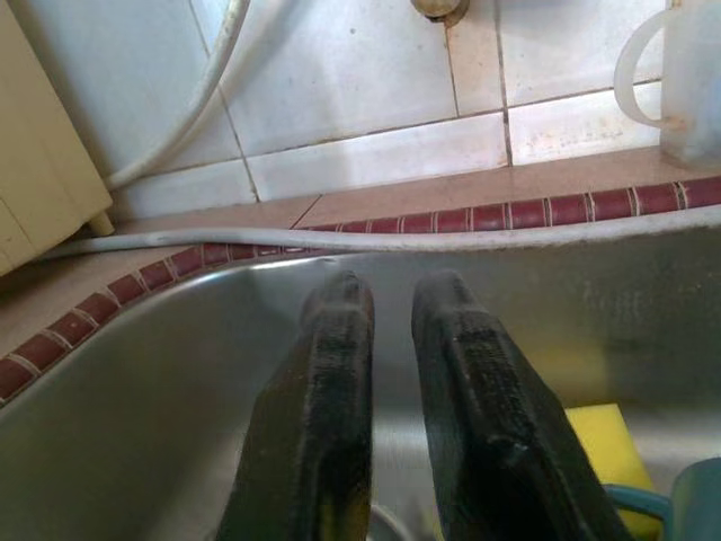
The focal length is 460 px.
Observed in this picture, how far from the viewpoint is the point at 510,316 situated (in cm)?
24.0

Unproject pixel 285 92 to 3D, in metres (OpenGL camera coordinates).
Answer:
(-0.051, 0.118, -0.310)

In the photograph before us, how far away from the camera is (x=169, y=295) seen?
272mm

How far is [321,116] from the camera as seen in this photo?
1.024 ft

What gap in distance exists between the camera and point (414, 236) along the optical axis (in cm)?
23.7

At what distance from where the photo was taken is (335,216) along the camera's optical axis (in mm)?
291

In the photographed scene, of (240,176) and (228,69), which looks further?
(240,176)

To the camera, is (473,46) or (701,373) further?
(473,46)

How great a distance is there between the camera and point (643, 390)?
242 mm

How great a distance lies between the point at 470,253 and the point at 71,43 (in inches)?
12.84

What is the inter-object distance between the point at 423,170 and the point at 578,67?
0.109 meters

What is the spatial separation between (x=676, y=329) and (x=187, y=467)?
0.290 m

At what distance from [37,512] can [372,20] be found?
0.315 metres

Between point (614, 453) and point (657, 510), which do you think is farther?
point (614, 453)

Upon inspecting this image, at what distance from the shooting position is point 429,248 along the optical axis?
23.2 cm

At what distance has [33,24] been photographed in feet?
1.083

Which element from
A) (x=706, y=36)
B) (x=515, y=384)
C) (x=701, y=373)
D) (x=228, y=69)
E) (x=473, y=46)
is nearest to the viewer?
(x=515, y=384)

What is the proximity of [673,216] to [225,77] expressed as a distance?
281 millimetres

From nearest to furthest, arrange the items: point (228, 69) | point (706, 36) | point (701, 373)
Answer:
point (706, 36) < point (701, 373) < point (228, 69)

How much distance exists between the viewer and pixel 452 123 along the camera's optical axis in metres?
0.292

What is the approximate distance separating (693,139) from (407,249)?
0.480 feet

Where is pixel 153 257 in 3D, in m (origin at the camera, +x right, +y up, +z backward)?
(-0.136, 0.005, -0.299)

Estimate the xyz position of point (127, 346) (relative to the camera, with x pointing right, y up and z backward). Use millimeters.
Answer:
(-133, -47, -259)
